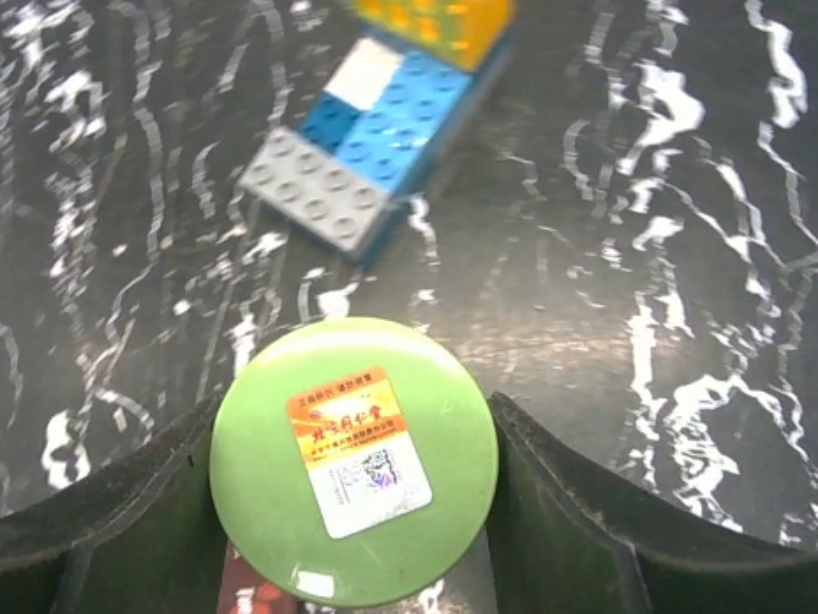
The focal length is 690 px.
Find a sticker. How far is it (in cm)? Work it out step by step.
Position in the image: (351, 429)
Edges: (331, 383), (383, 520)
Size in pixels = sqrt((383 - 331)^2 + (520 - 383)^2) = 147 px
Physical size: about 2.5 cm
Depth = focal length * physical size / size in pixels = 690 * 2.5 / 147 = 11.7 cm
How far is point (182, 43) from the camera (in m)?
0.381
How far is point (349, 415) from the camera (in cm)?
11.8
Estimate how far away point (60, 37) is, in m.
0.395
